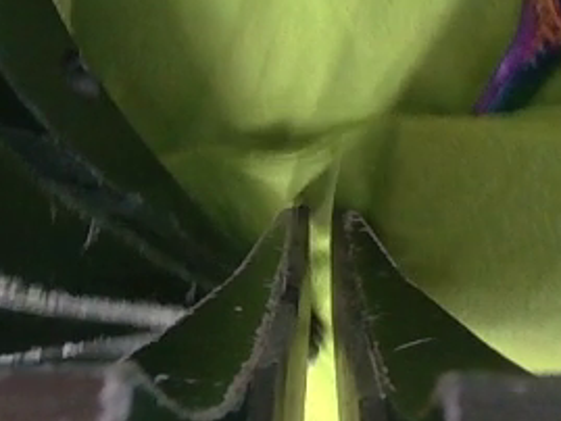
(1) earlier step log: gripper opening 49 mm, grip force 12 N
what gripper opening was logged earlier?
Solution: The logged gripper opening was 49 mm.
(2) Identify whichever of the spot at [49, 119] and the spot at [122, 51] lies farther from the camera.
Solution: The spot at [122, 51].
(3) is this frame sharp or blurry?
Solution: fairly blurry and soft
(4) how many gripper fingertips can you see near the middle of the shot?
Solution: There are two, side by side.
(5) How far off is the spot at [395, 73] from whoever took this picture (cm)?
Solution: Approx. 11.9 cm.
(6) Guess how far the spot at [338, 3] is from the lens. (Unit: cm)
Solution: Approx. 11.7 cm.
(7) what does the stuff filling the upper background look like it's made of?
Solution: It looks like soft fabric.
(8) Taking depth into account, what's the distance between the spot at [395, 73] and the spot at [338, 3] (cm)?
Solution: Approx. 1.3 cm.
